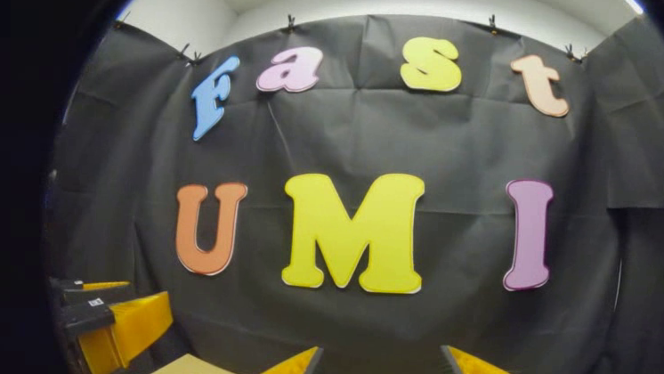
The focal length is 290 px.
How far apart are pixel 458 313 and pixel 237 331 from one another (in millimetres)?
651

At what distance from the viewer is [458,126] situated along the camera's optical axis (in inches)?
29.34

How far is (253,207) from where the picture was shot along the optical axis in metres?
0.827

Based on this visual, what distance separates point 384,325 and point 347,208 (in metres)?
0.356

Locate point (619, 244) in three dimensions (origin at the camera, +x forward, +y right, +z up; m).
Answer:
(0.564, 0.875, -0.126)

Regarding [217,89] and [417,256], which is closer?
[417,256]

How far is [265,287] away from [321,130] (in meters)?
0.516

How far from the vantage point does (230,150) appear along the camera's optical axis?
35.57 inches

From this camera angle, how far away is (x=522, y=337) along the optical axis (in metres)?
0.563

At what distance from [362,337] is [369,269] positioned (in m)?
0.209

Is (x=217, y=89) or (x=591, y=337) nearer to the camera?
(x=591, y=337)

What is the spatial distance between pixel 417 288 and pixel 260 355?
522 millimetres

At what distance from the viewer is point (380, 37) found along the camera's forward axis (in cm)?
86.9

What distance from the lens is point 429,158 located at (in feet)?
2.413

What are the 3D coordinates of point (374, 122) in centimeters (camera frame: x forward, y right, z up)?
(79.3, 11.0, 20.7)

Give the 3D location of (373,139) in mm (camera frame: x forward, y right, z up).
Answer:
(780, 107, 149)

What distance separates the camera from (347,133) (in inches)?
31.55

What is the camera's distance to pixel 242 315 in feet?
2.495

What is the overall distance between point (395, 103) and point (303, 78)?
315 mm

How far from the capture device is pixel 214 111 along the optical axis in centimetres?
96.4
